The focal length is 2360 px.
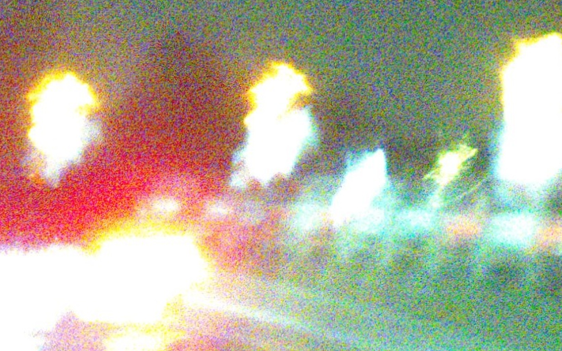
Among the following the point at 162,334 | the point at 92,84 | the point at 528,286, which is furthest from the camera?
the point at 92,84

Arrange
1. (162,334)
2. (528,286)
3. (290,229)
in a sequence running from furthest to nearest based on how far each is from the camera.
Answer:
(290,229) → (528,286) → (162,334)

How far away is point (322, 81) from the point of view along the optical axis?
32.0 m

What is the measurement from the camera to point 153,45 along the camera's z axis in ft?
129

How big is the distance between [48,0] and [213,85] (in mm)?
3070

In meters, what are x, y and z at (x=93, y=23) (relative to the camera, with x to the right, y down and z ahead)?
(-3.11, -2.50, 39.21)

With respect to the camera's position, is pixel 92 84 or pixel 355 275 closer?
pixel 355 275

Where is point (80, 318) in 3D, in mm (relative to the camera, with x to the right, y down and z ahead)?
(-934, 663, 11048)

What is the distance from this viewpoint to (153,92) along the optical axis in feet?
129

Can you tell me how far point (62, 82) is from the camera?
39.3 meters

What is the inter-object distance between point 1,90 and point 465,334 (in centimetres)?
1647

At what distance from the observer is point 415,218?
93.1ft

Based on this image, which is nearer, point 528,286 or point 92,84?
point 528,286

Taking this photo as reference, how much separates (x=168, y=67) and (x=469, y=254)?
1495 centimetres

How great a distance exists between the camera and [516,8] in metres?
24.5

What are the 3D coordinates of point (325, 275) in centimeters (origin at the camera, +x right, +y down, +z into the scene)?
(60, 135, 3197)

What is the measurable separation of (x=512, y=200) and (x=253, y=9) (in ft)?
27.1

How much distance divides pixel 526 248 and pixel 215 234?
9.55 m

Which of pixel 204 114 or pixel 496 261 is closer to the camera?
pixel 496 261

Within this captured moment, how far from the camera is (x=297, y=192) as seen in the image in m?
32.0

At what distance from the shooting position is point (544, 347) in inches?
962

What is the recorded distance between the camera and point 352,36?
1254 inches

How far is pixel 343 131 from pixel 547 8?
777cm
